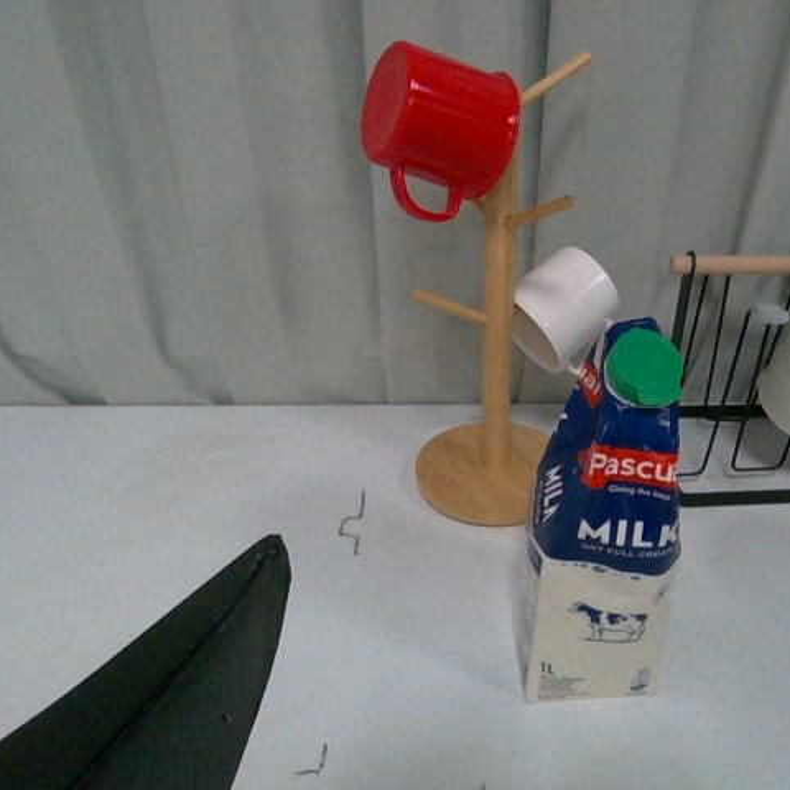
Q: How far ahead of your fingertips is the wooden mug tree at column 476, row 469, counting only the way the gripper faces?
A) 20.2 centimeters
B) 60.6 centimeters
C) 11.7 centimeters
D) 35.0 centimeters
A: D
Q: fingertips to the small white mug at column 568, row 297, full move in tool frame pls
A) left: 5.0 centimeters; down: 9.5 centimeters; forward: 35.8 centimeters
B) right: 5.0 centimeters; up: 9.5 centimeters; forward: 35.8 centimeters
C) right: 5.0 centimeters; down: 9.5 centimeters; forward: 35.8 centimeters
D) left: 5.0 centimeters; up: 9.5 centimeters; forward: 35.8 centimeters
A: C
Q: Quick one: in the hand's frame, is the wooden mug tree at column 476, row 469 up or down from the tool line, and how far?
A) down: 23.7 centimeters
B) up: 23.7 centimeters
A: A
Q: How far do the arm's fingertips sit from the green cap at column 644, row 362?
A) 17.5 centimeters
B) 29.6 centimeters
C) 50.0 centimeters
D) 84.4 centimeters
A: A
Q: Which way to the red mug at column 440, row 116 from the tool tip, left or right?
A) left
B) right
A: A
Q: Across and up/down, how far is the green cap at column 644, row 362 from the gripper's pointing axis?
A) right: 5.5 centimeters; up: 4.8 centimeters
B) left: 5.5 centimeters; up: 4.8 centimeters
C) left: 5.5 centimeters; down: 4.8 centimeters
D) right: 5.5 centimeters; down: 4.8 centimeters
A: D
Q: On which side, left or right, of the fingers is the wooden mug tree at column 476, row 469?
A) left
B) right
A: A
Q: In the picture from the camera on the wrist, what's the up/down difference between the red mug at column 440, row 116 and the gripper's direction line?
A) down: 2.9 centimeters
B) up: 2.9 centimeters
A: B
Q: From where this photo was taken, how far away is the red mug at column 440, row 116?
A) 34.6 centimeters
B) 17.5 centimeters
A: A
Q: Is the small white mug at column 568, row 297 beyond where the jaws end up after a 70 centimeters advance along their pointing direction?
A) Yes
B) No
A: B
